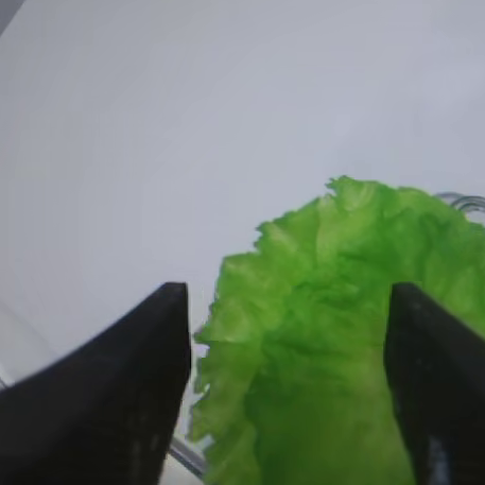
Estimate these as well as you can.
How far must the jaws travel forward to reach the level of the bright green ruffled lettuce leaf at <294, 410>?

0.7 centimetres.

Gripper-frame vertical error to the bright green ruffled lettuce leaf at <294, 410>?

Down: 3.3 centimetres.

